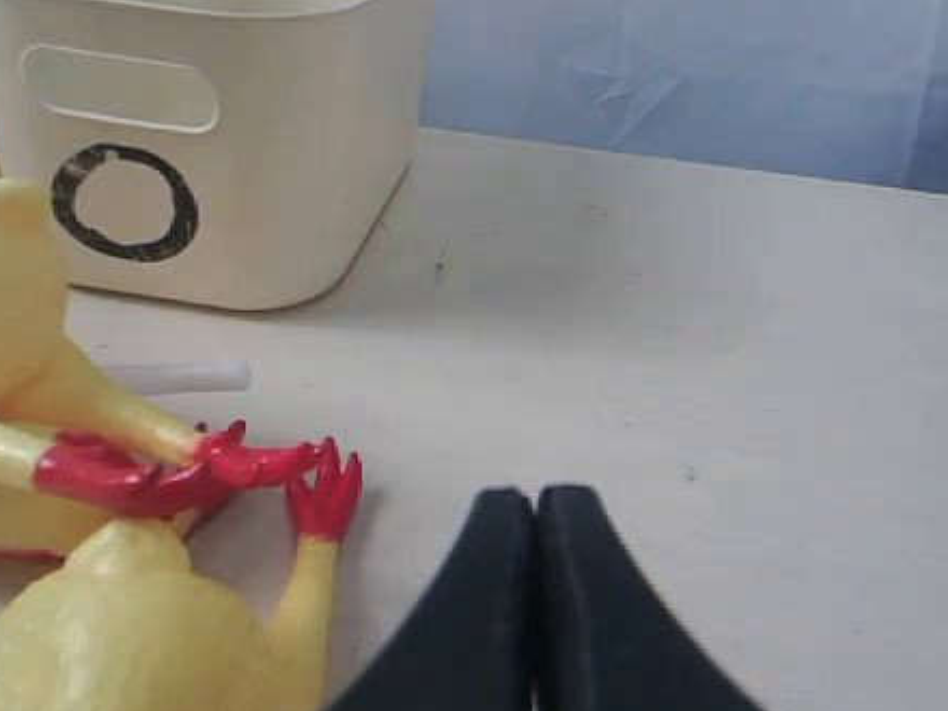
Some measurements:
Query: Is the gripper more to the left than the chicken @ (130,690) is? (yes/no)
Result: No
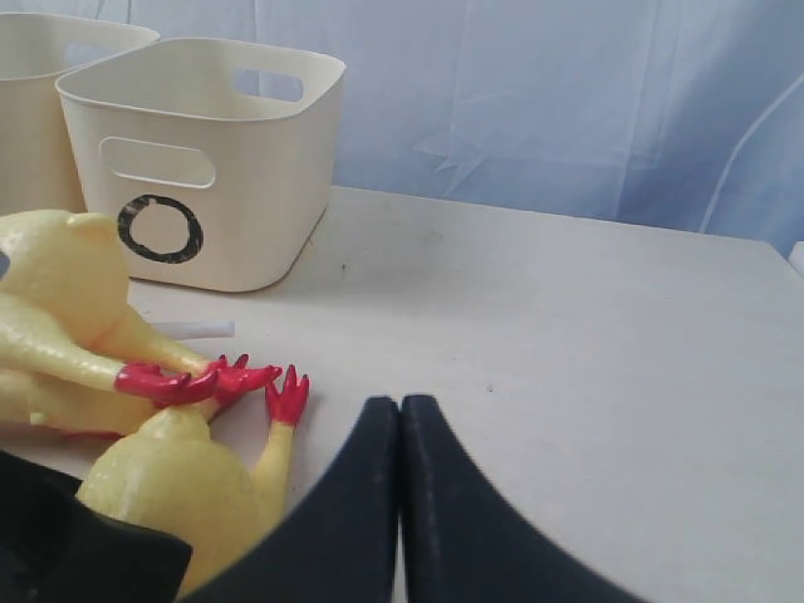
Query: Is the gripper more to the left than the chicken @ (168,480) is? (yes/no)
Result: No
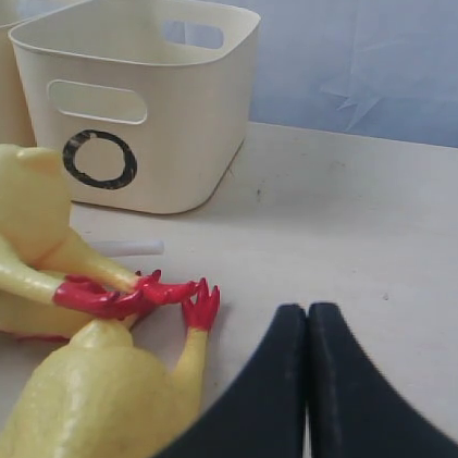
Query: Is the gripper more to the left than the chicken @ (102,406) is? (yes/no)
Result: No
